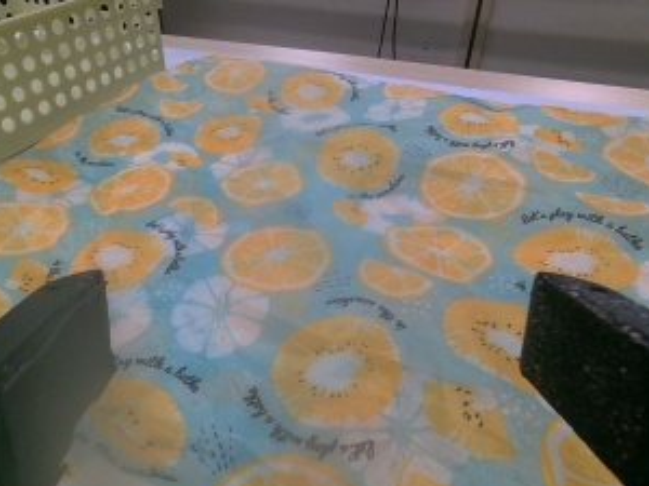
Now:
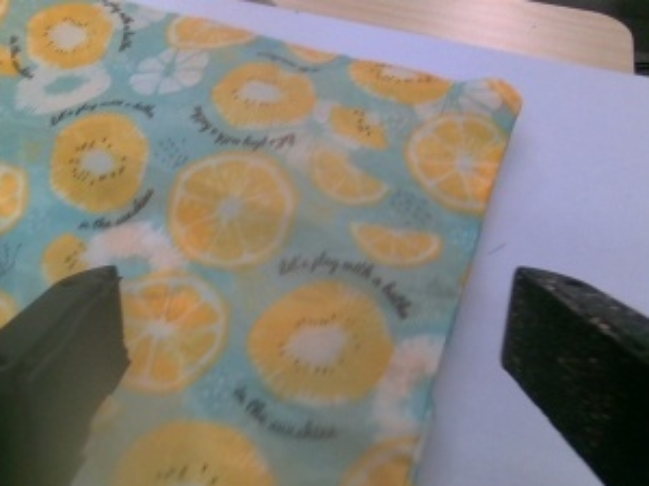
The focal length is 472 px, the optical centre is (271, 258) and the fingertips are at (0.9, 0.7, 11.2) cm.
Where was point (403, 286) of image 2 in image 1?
[633, 228]
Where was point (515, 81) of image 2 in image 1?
out of view
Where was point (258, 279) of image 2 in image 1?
[506, 226]
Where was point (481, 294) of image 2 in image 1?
out of view
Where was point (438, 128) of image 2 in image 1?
[626, 140]
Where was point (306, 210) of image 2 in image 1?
[535, 184]
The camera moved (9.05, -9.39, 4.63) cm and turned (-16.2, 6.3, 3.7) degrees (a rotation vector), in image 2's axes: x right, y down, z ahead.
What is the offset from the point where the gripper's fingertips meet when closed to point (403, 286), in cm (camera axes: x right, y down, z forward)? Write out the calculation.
Same point in image 1: (633, 228)
Lens distortion: small
With the camera's turn undone = (633, 228) rotated by (16.2, -6.3, -3.7) degrees = (570, 73)
Disparity in y = 73 - 286 = -213 px
Pixels from centre = 73 - 258 = -185 px
Depth = (focal length * move down - pixels from centre * move ahead) / disparity = (472 * (-9.39) - (-185) * 4.63) / (-213) = (-4432.08 - (-856.55)) / (-213) = -3575.53 / (-213) = 16.8 cm
Right of the camera = (x - centre x) * depth / focal length = (403 - 271) * 16.8 / 472 = 4.7 cm
Down from the camera = (y - centre y) * depth / focal length = (286 - 258) * 16.8 / 472 = 1.0 cm
From the fingertips = (right, down, depth) - fingertips = (4.7, 1.0, 16.8) - (0.9, 0.7, 11.2) = (3.8, 0.3, 5.6) cm
Would closing now pinch that exact spot? no
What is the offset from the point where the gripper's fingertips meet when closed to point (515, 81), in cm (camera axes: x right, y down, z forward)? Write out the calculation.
Same point in image 1: out of view, so can't triangulate
Depth: about 24.3 cm
Right of the camera: about 12.7 cm
Down from the camera: about -9.3 cm
From the fingertips = (right, down, depth) - fingertips = (12.7, -9.3, 24.3) - (0.9, 0.7, 11.2) = (11.8, -10.0, 13.1) cm
Would closing now pinch that exact spot? no
